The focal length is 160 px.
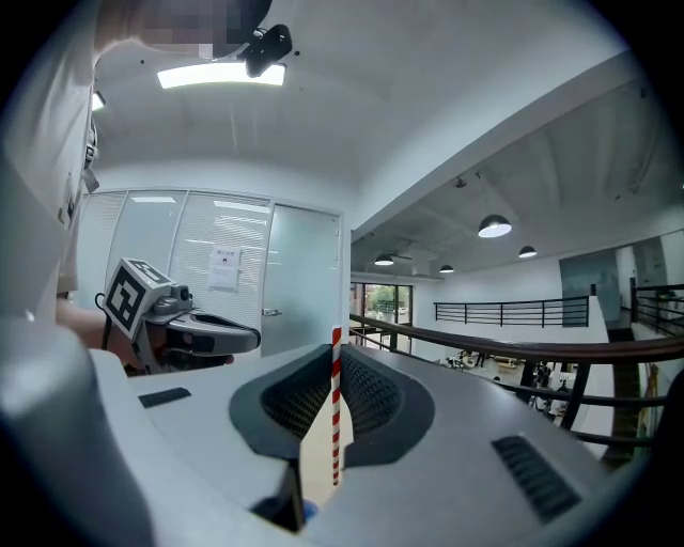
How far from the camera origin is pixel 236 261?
5.306 ft

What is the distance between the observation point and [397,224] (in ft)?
15.760

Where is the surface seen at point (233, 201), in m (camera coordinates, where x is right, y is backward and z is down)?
(-1.308, -1.666, -0.826)

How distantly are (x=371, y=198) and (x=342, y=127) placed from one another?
126.1cm

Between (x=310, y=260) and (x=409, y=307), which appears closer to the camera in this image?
(x=310, y=260)

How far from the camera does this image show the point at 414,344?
6458 mm

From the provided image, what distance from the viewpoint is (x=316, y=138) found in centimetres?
210.8

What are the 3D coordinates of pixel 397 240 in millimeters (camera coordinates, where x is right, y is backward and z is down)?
(1986, -5535, -1013)

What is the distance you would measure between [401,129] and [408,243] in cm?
464.3

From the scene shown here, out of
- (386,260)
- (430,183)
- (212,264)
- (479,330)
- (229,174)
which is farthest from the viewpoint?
(479,330)

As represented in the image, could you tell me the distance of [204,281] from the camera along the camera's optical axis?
144.3 centimetres

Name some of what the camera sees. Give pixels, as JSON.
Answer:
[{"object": "straw", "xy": [337, 411]}]

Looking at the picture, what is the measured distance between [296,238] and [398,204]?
123.9 cm

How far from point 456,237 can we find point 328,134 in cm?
544.2

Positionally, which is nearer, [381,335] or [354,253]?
[354,253]

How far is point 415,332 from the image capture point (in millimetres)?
1149

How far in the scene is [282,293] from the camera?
5.912 feet

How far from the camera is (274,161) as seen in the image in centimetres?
192.1
